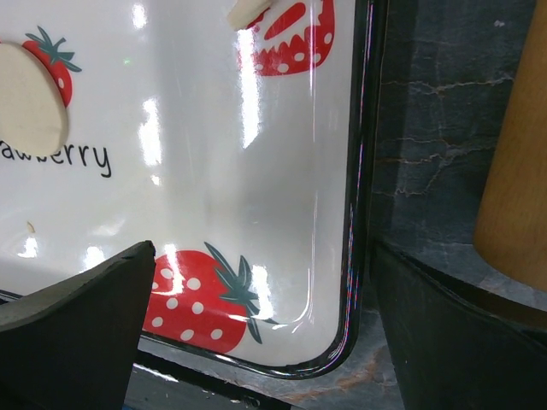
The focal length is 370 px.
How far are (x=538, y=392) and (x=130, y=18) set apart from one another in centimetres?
16.4

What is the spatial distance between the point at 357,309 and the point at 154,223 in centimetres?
10.7

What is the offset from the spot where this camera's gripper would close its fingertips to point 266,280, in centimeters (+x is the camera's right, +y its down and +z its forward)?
(0.1, 1.8, 2.7)

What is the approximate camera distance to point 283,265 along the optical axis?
168 mm

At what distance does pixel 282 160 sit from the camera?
0.15m

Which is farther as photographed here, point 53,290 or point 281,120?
point 281,120

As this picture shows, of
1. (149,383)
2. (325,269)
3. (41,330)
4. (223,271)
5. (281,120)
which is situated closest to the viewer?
(41,330)

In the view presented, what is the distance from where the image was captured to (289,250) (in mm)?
164

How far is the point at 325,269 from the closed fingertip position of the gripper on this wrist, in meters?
0.03

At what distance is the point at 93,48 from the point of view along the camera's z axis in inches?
6.01

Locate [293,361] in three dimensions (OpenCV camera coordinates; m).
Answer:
(0.010, 0.078, 0.182)

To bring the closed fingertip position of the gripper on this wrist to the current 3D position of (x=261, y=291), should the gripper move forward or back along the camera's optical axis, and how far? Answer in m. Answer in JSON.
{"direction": "forward", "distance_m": 0.031}

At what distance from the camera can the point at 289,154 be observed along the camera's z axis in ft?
0.47

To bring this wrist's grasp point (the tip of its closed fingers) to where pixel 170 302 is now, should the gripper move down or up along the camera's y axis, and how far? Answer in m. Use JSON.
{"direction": "down", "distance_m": 0.037}

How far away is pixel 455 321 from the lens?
84mm

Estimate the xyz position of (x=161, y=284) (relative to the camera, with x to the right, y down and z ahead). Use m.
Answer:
(-0.063, 0.044, 0.204)

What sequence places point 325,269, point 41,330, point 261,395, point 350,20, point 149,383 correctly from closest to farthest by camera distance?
point 41,330 → point 350,20 → point 325,269 → point 261,395 → point 149,383

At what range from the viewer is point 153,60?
0.15 m

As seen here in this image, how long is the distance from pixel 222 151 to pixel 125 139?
5.0 centimetres

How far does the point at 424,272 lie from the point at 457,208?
0.127ft

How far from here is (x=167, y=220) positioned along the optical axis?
0.18 m

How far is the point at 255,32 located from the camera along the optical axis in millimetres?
127

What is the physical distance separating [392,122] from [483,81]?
0.03 m

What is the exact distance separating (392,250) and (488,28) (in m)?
0.07

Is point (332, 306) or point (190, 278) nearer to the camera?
point (332, 306)

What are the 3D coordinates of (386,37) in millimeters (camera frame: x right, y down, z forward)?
(36, -53, 117)

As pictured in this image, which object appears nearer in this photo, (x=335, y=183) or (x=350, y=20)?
(x=350, y=20)
